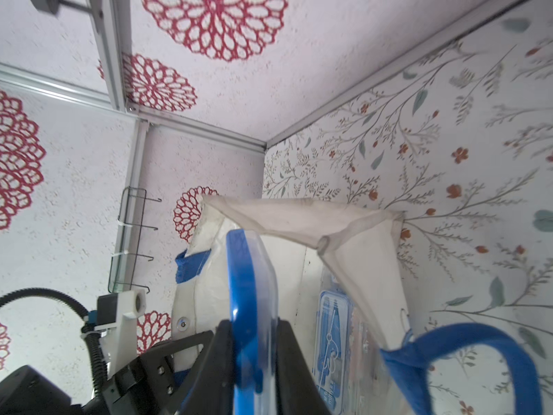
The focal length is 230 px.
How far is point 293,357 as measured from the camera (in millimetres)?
74

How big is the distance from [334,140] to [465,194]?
0.24 m

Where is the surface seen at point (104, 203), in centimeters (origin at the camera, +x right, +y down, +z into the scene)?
(-44.1, -0.8, 55.2)

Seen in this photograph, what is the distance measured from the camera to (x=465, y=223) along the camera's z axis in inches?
11.05

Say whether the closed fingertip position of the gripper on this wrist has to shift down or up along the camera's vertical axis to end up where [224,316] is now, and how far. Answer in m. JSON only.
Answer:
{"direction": "down", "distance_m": 0.072}

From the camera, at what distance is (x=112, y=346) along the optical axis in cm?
24.2

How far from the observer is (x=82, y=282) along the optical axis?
0.52 metres

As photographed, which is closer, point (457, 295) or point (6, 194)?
point (457, 295)

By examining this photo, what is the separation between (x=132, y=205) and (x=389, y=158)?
1.899 feet

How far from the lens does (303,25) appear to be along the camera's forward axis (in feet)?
1.16

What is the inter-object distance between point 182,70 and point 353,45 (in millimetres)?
322

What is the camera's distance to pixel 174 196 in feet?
2.11

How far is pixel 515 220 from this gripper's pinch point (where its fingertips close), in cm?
28.5

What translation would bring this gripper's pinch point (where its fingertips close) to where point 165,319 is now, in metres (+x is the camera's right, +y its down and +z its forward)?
(-0.299, 0.240, 0.522)

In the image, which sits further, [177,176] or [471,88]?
[177,176]

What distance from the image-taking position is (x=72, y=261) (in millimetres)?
514

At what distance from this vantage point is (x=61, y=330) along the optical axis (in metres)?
0.50

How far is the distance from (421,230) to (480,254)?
0.06 meters

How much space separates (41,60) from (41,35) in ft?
0.28

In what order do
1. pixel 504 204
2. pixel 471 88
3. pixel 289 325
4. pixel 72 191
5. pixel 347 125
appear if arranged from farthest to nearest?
pixel 72 191, pixel 347 125, pixel 471 88, pixel 504 204, pixel 289 325

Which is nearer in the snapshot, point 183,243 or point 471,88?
point 471,88

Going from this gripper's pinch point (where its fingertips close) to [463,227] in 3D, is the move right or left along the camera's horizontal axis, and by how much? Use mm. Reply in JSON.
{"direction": "right", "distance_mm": 216}

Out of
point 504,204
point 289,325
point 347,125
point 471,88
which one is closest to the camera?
point 289,325

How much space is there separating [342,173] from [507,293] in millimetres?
262

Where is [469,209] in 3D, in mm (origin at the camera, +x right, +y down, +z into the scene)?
(212, 2, 278)

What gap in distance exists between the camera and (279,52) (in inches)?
15.94

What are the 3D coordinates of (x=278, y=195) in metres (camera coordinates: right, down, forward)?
(0.001, -0.032, 0.641)
